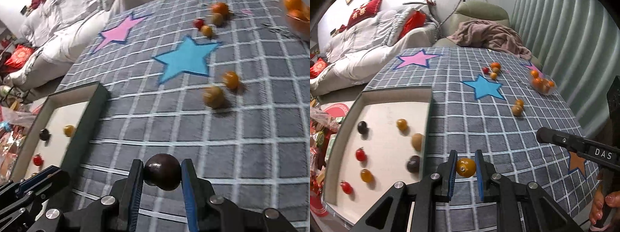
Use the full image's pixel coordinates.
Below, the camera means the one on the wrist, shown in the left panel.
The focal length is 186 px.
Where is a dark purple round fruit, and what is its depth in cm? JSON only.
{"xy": [162, 176], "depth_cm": 11.6}
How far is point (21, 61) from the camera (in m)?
1.92
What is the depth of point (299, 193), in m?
0.12
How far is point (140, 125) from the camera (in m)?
0.25
